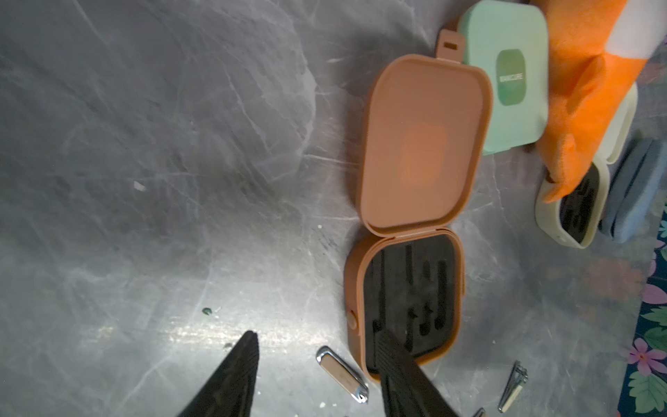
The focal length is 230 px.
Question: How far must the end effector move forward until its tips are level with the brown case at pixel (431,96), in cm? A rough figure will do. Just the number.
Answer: 11

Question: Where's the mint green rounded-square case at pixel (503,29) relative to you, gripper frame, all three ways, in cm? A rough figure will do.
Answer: right 14, up 12, forward 16

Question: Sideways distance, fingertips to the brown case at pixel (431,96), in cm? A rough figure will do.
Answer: right 7

